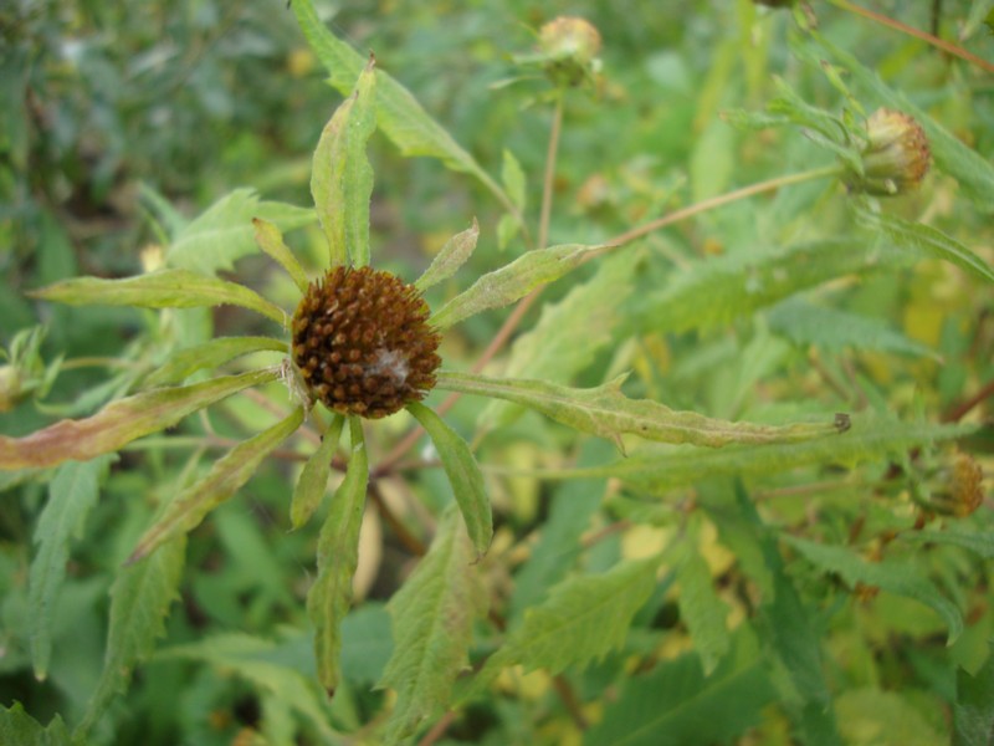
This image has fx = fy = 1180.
The 3D distance between the flower bud at [892, 154] and the curved leaf blade at [159, 292] comes to 0.09 metres.
The width across the flower bud at [892, 154] works out to 0.01 metres.
In real life, the lance-shaped leaf at [628, 413] is about 0.05 metres long.
The physical length of the curved leaf blade at [159, 292] comes to roughly 0.03 metres.
The range from the camera to the lance-shaped leaf at [628, 413] is 0.13 metres.
Seen from the camera, the flower bud at [892, 154] lies at a depth of 0.15 metres.
